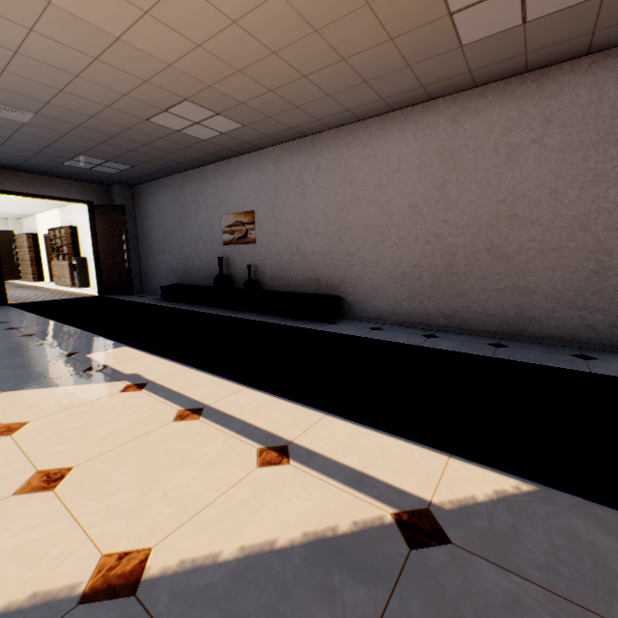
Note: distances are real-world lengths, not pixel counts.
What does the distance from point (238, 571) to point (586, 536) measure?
1.26 m

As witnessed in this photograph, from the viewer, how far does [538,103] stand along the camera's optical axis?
3383 millimetres

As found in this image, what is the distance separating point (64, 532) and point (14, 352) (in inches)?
129

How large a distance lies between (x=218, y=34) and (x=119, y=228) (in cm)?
707

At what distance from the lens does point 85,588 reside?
3.18ft

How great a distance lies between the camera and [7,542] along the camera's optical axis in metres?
1.13

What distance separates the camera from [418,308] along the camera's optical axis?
14.6 feet

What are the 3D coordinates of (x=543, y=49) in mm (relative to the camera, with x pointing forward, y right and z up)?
(3018, 2287, 2532)

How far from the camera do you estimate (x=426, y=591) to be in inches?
37.5

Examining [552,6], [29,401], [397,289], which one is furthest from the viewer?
[397,289]

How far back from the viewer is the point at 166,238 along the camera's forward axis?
7.99 meters

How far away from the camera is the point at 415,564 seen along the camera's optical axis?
40.8 inches

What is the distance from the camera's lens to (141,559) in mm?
1062

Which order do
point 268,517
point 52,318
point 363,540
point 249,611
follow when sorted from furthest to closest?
1. point 52,318
2. point 268,517
3. point 363,540
4. point 249,611

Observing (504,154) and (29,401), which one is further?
(504,154)

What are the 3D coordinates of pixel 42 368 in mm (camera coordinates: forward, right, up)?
(2934, -2526, -564)

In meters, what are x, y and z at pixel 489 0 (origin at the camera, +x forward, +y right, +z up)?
(2.43, 1.42, 2.43)

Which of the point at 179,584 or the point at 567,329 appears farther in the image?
the point at 567,329

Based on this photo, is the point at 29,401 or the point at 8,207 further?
the point at 8,207

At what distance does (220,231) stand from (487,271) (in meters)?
5.18

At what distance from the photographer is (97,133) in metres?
4.96

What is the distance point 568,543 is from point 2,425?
296 centimetres

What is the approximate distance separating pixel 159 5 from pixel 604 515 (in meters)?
4.18
